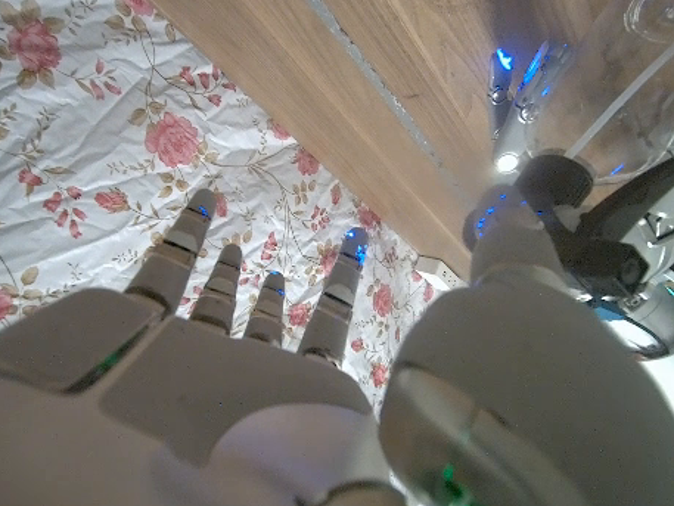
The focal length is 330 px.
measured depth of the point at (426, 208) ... 69.4cm
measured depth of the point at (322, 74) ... 45.6cm
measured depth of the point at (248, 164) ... 60.0cm
